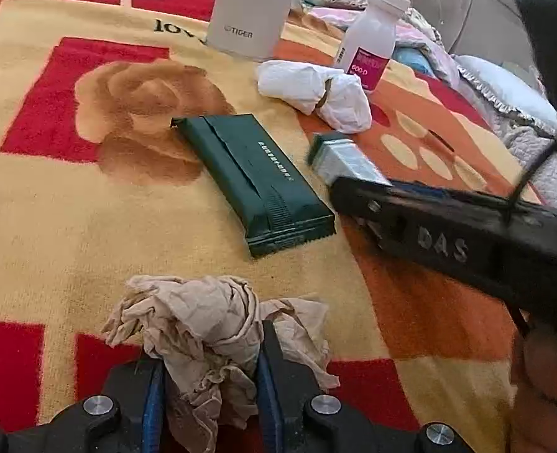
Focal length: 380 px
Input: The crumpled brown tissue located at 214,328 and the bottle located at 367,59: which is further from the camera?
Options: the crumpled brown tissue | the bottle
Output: the bottle
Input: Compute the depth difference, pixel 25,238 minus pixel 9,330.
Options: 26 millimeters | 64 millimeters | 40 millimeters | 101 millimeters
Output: 26 millimeters
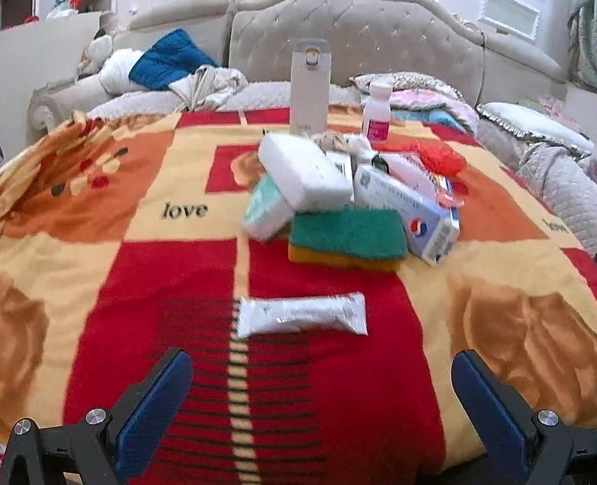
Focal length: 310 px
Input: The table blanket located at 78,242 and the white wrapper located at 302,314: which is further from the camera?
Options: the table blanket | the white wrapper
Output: the table blanket
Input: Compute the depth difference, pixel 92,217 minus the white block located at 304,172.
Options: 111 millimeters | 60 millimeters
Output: 60 millimeters
